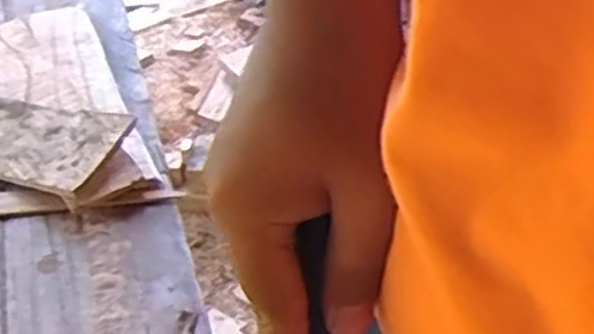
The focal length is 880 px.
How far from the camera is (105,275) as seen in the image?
62.0cm

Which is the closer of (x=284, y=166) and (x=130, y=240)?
(x=284, y=166)

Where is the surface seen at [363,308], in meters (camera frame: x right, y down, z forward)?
(0.024, 0.051, 0.319)

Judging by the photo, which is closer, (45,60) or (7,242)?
(7,242)

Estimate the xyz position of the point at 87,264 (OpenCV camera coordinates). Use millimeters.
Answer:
(-152, 71, 630)

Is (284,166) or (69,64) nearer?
(284,166)

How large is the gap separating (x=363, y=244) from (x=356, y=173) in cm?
2.6

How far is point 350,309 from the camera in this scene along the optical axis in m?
0.319

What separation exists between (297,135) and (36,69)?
0.588m

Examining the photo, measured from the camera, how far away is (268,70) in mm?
299

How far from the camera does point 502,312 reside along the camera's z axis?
227 mm

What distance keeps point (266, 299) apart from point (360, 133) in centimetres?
7.0

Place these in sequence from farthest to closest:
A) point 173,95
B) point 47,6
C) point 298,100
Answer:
point 173,95 > point 47,6 > point 298,100

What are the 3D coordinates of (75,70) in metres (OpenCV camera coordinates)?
(-0.210, -0.092, 0.823)

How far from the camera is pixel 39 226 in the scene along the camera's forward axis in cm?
66.5

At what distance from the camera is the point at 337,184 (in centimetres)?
29.3

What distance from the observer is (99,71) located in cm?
82.5

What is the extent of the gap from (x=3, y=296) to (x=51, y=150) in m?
0.136

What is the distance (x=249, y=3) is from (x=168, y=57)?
0.966ft

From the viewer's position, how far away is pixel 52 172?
2.202 ft

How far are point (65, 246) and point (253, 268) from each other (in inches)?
14.77

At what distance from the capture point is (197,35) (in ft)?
7.421

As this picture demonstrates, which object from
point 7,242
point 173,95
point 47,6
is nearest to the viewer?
point 7,242
